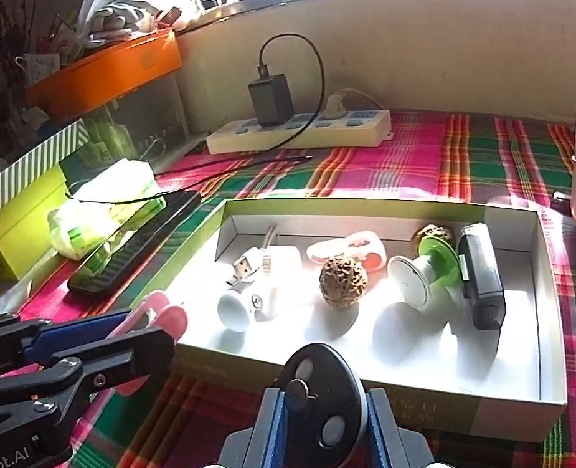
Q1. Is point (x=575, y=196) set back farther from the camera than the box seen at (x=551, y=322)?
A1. Yes

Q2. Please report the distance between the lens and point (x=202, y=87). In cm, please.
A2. Around 65.2 centimetres

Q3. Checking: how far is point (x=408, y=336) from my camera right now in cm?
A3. Around 20.0 centimetres

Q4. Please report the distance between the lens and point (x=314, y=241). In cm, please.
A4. Around 29.4 centimetres

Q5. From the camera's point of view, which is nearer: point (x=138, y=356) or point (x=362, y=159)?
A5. Point (x=138, y=356)

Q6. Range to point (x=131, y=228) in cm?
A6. Around 40.9 centimetres

